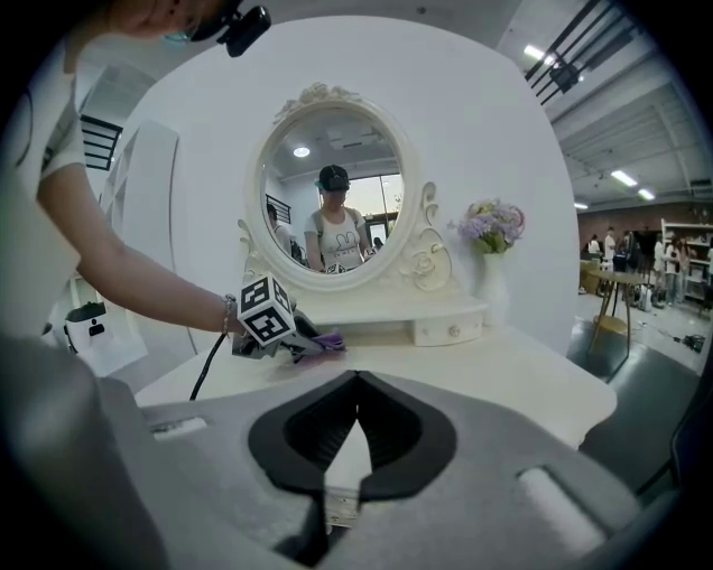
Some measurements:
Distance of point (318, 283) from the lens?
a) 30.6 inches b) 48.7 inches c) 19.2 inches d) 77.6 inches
c) 19.2 inches

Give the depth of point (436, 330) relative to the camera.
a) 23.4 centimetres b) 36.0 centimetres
b) 36.0 centimetres

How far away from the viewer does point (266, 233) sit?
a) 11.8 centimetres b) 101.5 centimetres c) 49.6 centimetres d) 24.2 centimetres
c) 49.6 centimetres

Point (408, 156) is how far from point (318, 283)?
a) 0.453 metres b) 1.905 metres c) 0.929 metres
a) 0.453 metres

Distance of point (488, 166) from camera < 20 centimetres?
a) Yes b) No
b) No

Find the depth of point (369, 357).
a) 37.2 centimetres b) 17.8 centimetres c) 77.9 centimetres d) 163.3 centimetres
a) 37.2 centimetres

